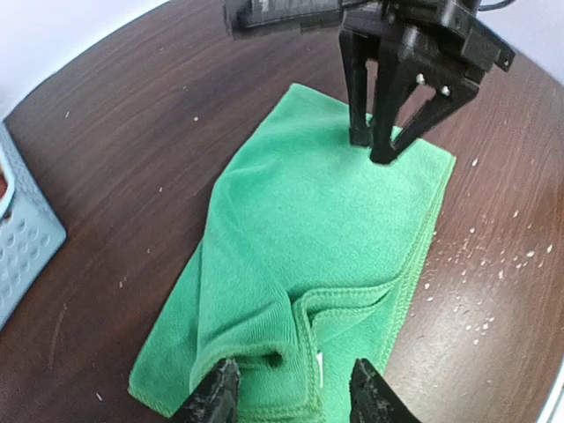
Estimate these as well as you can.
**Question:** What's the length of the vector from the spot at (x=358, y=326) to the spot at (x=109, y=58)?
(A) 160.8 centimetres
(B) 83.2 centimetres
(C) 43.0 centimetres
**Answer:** C

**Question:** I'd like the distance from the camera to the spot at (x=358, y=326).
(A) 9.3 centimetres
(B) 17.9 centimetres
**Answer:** B

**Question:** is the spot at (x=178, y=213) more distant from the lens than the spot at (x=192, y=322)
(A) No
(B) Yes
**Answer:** B

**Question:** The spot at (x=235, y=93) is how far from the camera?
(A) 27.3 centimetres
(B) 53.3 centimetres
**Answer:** A

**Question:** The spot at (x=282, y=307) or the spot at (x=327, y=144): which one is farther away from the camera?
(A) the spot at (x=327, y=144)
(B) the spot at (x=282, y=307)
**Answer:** A

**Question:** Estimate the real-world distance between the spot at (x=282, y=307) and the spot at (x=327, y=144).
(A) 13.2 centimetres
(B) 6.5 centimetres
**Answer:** A

